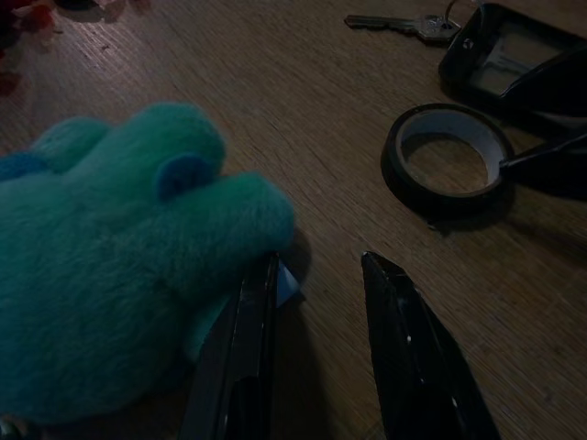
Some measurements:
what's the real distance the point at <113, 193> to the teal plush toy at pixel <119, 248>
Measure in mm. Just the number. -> 14
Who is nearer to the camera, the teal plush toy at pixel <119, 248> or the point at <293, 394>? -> teal plush toy at pixel <119, 248>
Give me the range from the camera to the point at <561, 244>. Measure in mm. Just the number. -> 134
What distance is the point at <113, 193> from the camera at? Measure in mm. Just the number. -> 90
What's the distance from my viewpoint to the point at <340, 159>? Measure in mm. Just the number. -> 148
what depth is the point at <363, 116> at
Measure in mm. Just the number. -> 157
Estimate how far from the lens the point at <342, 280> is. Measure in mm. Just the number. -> 126
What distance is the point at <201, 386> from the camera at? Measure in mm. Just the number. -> 66
